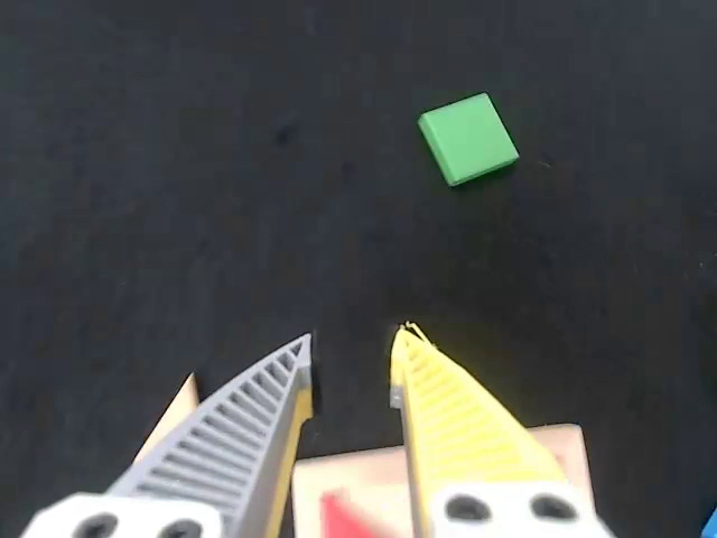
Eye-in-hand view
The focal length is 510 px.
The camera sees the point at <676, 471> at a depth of 9 in.
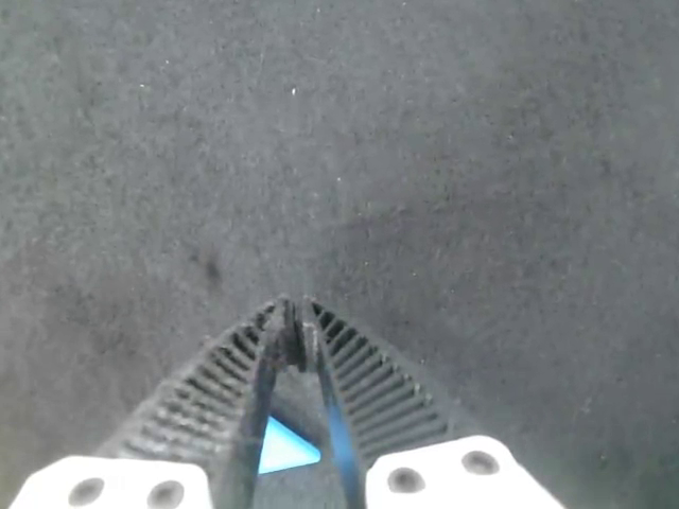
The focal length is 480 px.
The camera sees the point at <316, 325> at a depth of 5 in.
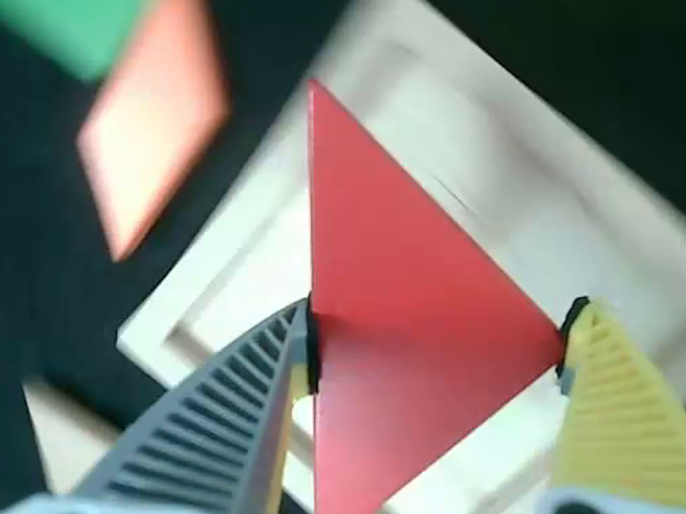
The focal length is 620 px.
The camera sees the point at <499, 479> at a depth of 7 in.
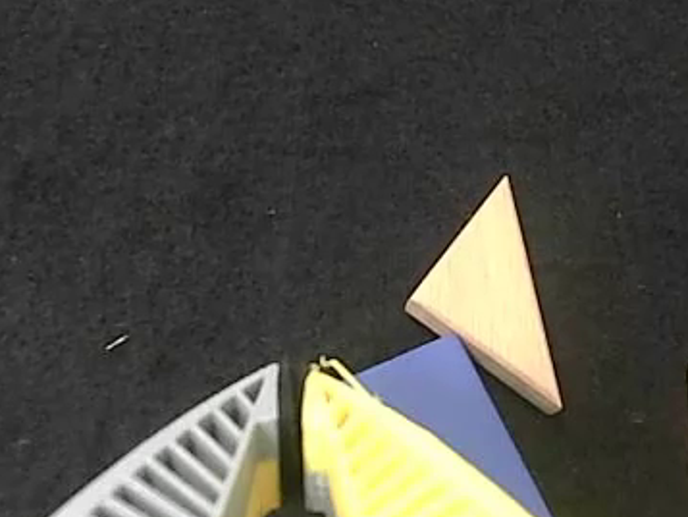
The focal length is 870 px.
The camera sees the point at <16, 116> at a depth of 7 in.
